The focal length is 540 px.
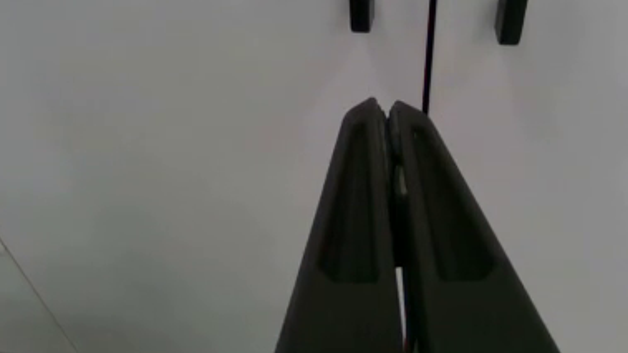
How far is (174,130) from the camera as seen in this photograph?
0.404 m

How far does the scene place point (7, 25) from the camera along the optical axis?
1.168 feet

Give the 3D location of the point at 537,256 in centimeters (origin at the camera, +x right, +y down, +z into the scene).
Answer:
(18.8, 6.7, 45.0)

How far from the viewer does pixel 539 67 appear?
32.6 cm

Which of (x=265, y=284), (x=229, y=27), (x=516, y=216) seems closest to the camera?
(x=229, y=27)

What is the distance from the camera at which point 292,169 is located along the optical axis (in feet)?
1.363

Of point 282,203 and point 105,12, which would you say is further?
point 282,203

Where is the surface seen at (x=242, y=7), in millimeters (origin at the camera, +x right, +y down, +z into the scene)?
(-43, -102, 322)

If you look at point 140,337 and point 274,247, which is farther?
point 140,337

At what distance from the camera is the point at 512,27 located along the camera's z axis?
291mm

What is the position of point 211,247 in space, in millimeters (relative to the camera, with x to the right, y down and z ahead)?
(-92, 63, 500)

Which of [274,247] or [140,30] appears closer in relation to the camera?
[140,30]

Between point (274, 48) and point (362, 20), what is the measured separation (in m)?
0.068

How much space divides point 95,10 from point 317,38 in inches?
5.52

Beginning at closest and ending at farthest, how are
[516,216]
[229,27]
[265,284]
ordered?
1. [229,27]
2. [516,216]
3. [265,284]

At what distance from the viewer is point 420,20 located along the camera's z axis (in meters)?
0.315

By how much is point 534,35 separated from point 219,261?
339 mm

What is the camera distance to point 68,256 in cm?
54.6

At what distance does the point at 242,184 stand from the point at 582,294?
0.317 metres

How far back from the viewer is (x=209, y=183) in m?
0.440

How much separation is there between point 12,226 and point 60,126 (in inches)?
6.40

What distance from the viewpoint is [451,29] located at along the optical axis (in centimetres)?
31.6

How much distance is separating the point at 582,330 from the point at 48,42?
52.4cm
